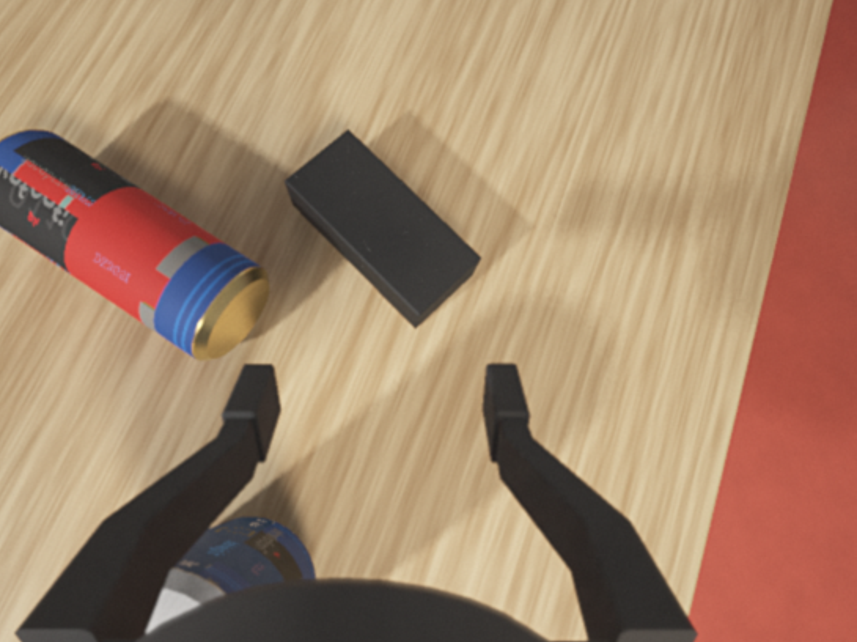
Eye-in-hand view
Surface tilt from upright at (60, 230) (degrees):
62
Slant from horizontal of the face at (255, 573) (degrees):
90
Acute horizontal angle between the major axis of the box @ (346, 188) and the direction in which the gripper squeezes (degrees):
46
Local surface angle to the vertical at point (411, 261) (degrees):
90
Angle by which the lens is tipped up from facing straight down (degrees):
15
